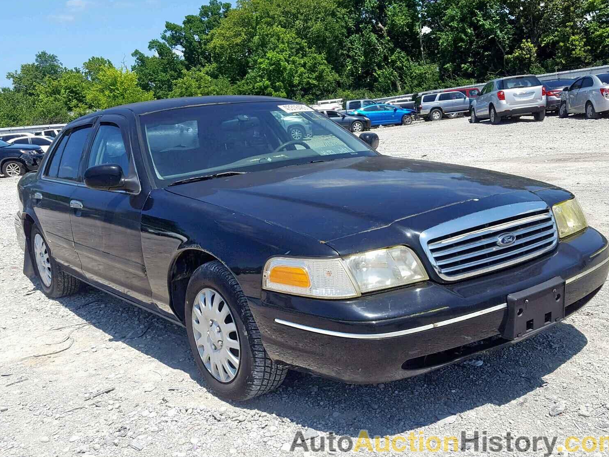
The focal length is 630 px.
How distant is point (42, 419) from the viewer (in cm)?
353

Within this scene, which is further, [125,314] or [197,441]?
[125,314]

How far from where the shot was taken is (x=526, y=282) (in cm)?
298

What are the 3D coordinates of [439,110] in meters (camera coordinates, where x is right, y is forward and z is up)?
(7.88, 36.66, 6.87)

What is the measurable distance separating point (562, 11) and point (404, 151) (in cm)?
3480

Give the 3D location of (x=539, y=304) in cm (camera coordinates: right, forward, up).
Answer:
(111, 297, -36)

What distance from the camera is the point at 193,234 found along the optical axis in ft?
11.2

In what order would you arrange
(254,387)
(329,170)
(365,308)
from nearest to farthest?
(365,308)
(254,387)
(329,170)

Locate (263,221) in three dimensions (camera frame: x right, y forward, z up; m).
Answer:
(-0.20, 3.12, 0.04)

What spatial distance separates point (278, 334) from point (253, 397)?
22.8 inches

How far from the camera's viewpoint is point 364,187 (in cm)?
346

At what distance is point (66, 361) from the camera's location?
4.36 metres

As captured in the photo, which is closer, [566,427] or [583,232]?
[566,427]

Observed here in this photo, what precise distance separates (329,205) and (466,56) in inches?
2113

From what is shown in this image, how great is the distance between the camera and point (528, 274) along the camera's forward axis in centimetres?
304

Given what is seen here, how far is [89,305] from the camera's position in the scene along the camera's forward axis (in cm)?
561

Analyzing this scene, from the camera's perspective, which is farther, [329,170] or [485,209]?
[329,170]

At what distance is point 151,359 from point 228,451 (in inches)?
56.1

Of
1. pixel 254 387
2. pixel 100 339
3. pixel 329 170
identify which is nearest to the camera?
pixel 254 387

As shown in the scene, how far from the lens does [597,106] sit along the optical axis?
64.5 ft

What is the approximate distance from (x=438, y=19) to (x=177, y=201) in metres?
56.7

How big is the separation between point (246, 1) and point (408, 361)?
237 feet

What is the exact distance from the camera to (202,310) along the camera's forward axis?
3456 millimetres
